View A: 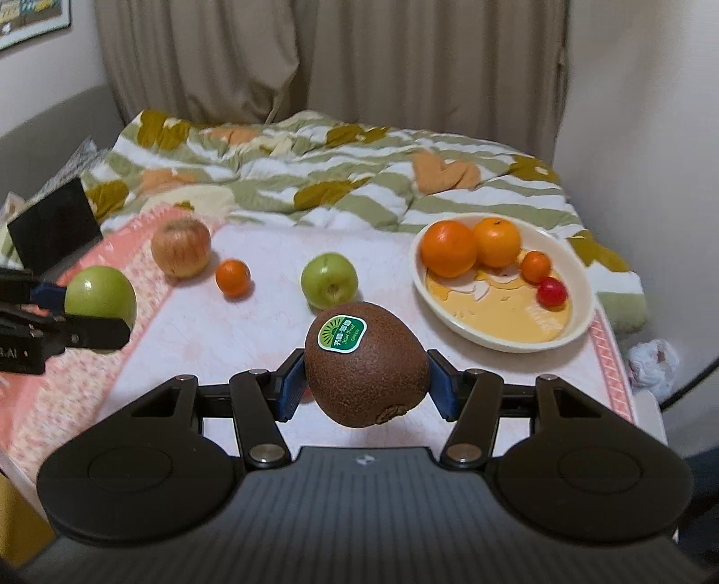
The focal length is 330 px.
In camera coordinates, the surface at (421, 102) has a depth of 1288 mm.
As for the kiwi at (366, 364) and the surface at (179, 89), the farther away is the surface at (179, 89).
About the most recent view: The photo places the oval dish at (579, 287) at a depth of 305 mm.
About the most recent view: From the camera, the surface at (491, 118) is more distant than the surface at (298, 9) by 285 mm.
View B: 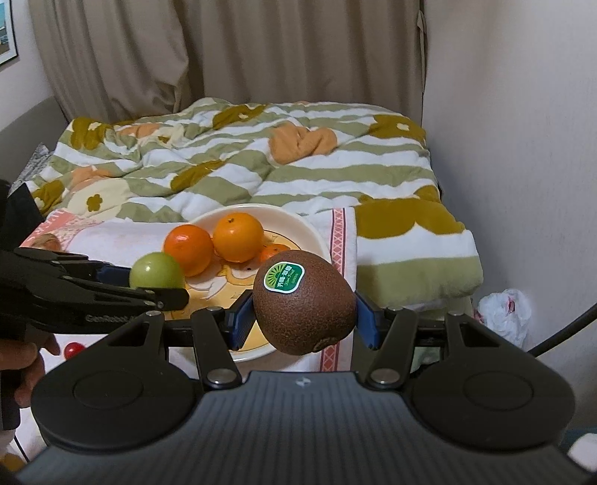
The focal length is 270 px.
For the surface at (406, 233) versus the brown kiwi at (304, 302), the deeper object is the surface at (406, 233).
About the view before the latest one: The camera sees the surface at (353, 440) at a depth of 222 mm.
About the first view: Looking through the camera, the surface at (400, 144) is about 1084 mm away.
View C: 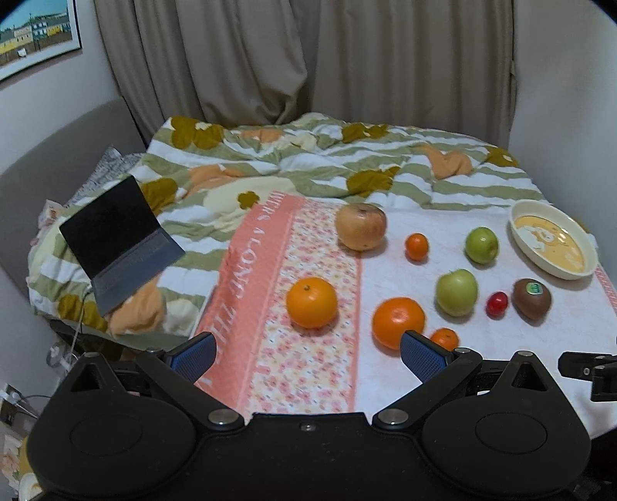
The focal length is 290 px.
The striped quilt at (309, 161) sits 966 mm from the camera.
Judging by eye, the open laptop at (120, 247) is 758 mm from the camera.
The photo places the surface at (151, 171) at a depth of 967 mm.
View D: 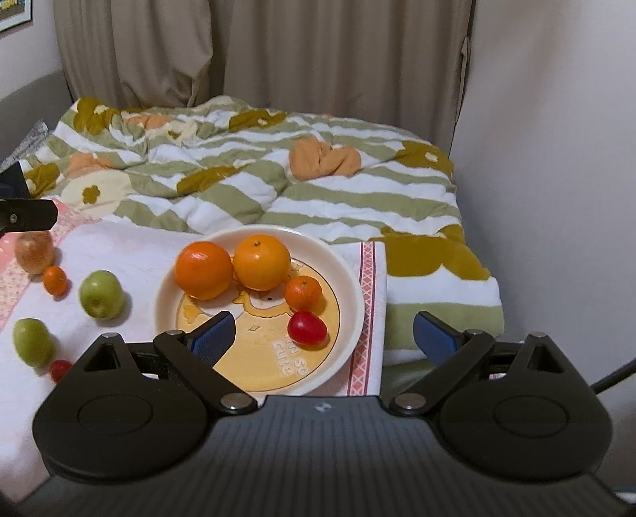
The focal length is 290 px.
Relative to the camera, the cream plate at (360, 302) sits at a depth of 265 mm.
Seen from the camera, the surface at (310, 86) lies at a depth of 1234 mm.
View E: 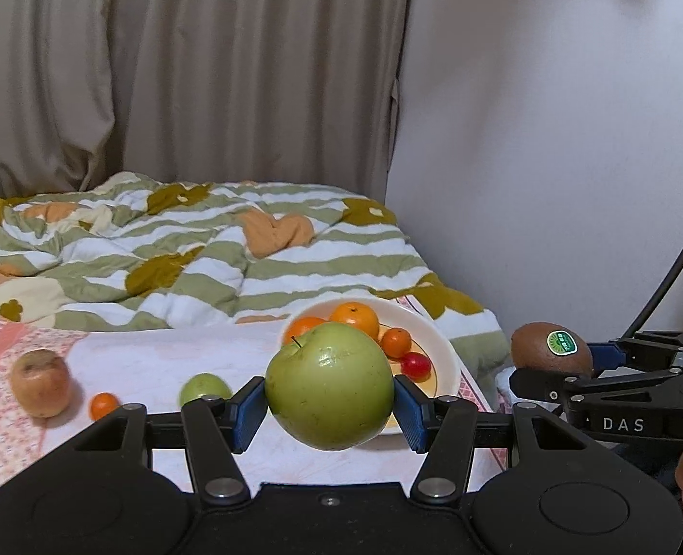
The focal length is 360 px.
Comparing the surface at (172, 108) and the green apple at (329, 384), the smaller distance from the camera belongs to the green apple at (329, 384).
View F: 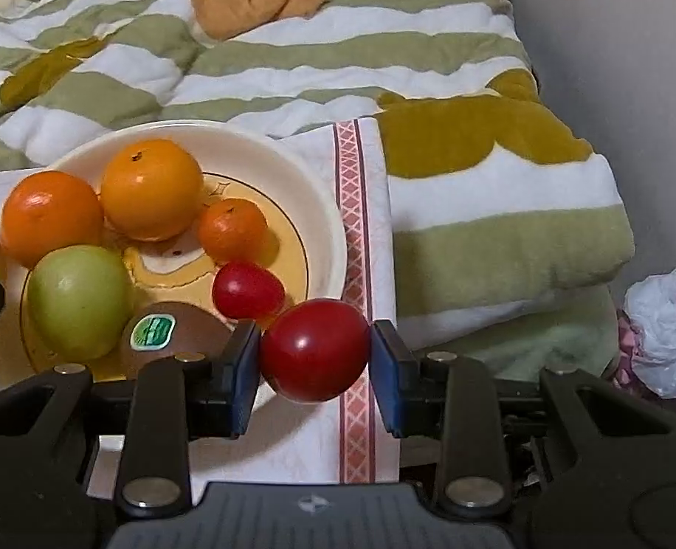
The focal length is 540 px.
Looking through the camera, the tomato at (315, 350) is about 133 mm away.
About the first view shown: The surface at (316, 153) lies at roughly 1086 mm from the camera.
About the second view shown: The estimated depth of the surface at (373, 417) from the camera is 44 mm.
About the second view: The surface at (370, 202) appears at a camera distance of 565 mm.
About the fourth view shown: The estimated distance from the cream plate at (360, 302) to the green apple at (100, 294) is 259 mm.
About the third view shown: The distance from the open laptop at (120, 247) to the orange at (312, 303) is 753 mm.
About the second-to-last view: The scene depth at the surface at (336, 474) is 284 mm.
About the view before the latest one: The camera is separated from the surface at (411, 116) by 1243 mm.
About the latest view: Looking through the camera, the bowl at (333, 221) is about 273 mm away.
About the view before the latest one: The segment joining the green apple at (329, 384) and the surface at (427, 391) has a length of 284 mm.
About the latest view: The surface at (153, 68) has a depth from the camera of 667 mm.
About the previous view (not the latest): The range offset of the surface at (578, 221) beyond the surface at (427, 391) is 288 mm.
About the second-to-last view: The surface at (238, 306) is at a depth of 740 mm.
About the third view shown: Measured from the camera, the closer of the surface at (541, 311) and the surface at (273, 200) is the surface at (541, 311).
